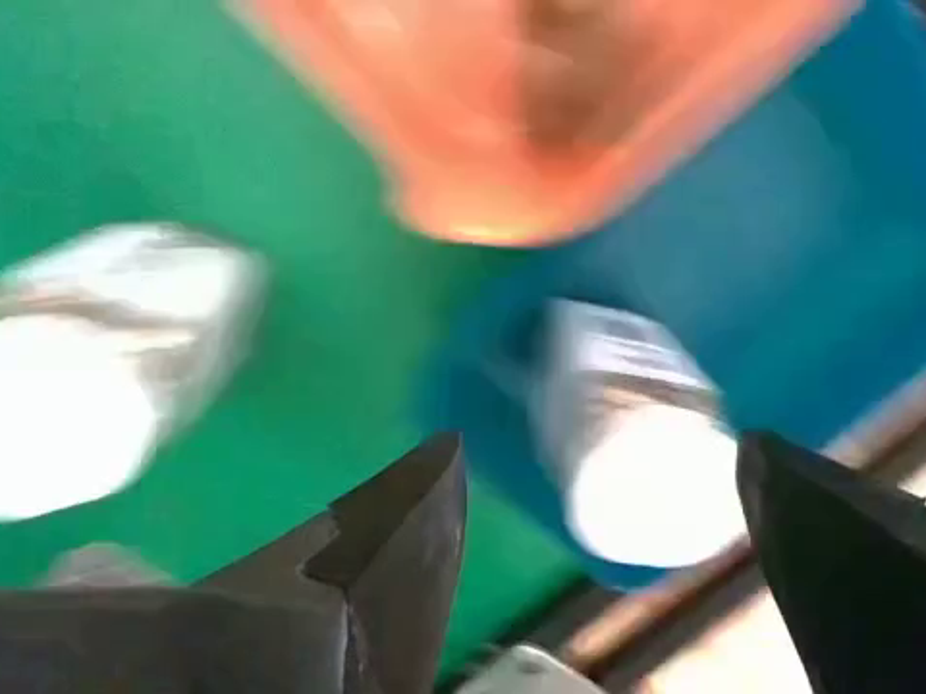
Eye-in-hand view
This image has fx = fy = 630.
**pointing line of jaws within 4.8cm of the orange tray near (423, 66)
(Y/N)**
N.

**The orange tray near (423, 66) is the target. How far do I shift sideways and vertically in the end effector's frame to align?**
5.4cm to the left / 7.2cm up.

